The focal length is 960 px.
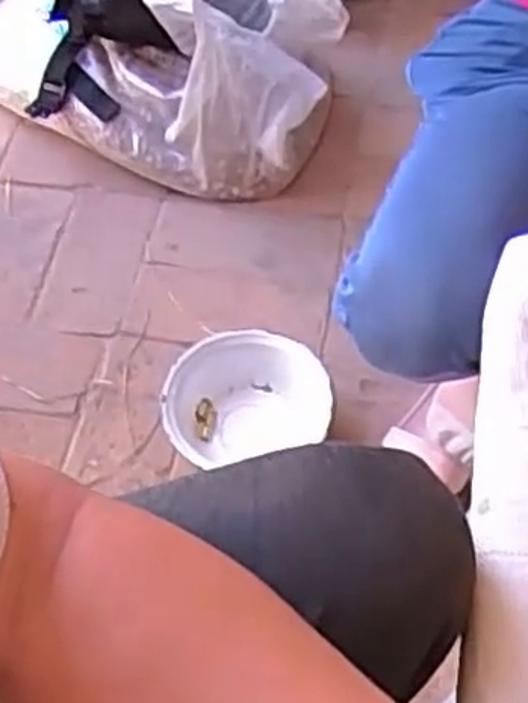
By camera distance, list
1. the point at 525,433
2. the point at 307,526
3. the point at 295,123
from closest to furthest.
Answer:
1. the point at 307,526
2. the point at 525,433
3. the point at 295,123

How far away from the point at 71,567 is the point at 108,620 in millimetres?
25

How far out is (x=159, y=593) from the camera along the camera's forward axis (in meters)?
0.363

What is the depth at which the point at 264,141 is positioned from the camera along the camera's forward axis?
119.9 centimetres

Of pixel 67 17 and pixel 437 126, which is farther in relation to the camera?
pixel 67 17

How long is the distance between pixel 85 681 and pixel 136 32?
974mm

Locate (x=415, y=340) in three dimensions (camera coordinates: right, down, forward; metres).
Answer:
(0.107, -0.008, 0.671)

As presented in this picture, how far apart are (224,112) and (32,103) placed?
0.245 metres

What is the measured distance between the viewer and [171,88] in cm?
121.6

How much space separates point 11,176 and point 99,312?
25.0cm

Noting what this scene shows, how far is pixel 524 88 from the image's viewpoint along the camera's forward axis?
0.722 m

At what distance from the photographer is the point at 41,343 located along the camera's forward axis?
1.109 m

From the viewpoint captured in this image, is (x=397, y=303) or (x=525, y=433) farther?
(x=397, y=303)

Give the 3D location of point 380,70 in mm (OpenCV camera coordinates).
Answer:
(165, -399, 1353)

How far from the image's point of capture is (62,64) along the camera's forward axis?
3.849 feet

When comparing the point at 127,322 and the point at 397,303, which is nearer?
the point at 397,303

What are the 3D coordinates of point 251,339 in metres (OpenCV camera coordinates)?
(-0.013, -0.013, 1.036)

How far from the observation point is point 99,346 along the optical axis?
109.7 centimetres

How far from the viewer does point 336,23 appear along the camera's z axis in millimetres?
1151

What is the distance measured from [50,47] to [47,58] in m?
0.014

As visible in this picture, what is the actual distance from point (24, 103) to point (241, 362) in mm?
464

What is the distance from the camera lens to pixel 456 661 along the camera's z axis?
471mm

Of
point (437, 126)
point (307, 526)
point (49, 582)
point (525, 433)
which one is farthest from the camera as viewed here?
point (437, 126)
